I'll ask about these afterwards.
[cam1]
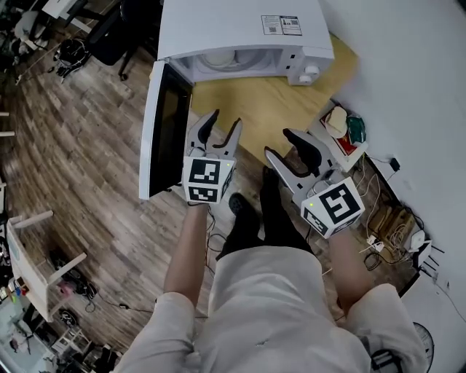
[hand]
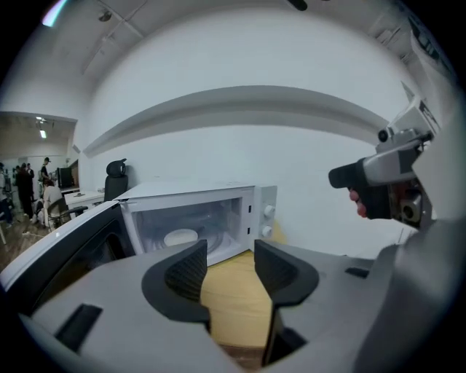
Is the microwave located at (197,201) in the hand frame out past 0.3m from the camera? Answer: no
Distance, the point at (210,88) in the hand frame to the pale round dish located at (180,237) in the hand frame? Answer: Measured in 3D, the distance from the point at (210,88) in the hand frame to the pale round dish located at (180,237) in the hand frame is 0.733m.
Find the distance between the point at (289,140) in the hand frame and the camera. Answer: The point at (289,140) in the hand frame appears at a camera distance of 0.605m.
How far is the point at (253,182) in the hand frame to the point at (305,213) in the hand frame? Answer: The point at (253,182) in the hand frame and the point at (305,213) in the hand frame sit about 0.410m from each other.
